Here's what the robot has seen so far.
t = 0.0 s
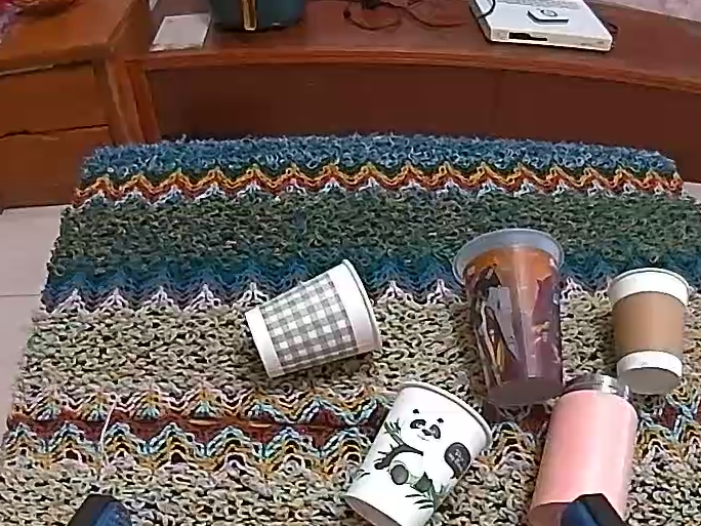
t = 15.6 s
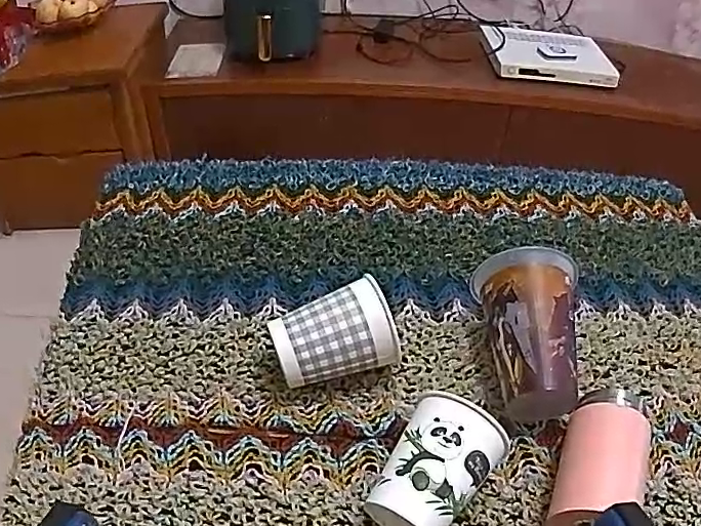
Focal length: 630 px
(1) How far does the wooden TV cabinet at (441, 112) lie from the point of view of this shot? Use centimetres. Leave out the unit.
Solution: 140.3
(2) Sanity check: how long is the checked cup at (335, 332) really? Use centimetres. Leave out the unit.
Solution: 8.6
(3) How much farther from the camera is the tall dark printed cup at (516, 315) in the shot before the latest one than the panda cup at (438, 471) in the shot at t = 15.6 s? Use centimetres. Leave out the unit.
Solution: 5.8
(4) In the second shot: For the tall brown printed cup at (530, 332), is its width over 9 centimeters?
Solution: no
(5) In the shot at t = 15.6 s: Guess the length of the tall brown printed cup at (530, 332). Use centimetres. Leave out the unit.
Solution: 13.2
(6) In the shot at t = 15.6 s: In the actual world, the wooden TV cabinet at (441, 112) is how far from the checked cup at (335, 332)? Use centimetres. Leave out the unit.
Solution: 111.5
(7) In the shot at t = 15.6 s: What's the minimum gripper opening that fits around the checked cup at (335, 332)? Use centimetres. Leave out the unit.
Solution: 6.1
